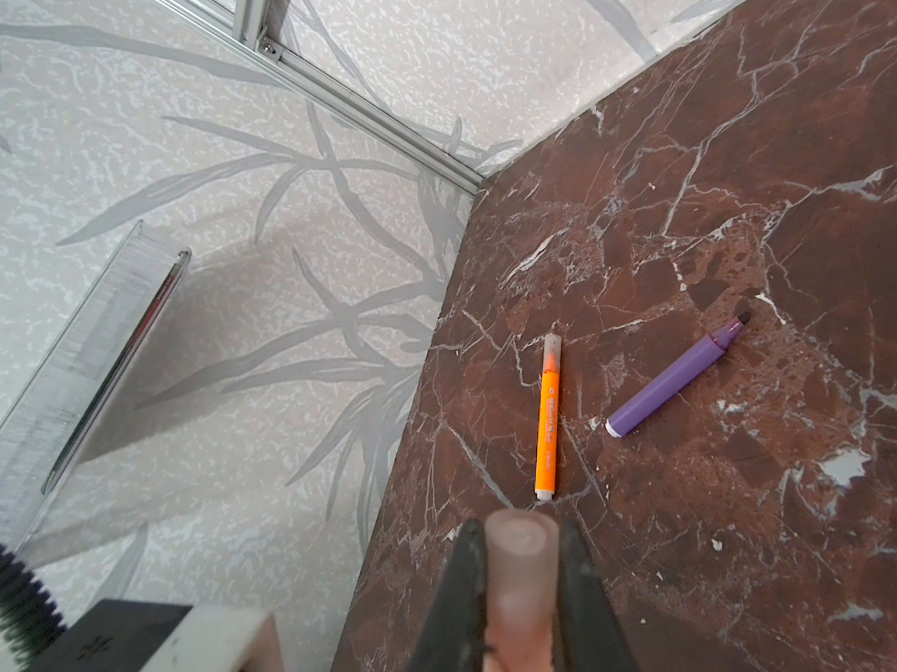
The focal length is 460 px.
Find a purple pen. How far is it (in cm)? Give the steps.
Pixel: (706, 350)
Edges: (608, 432), (749, 315)
Apparent span = √((749 − 608)² + (432 − 315)²) = 183 px
Actual span ≈ 12.1 cm
Distance from the camera = focal length × actual span / apparent span = 460 × 12.1 / 183 = 30.4 cm
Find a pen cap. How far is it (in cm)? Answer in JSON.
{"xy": [551, 338], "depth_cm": 43.7}
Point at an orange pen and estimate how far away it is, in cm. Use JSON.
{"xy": [546, 453], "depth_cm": 38.0}
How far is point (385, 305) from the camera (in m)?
0.734
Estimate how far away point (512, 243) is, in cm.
60.5
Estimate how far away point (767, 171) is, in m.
0.326
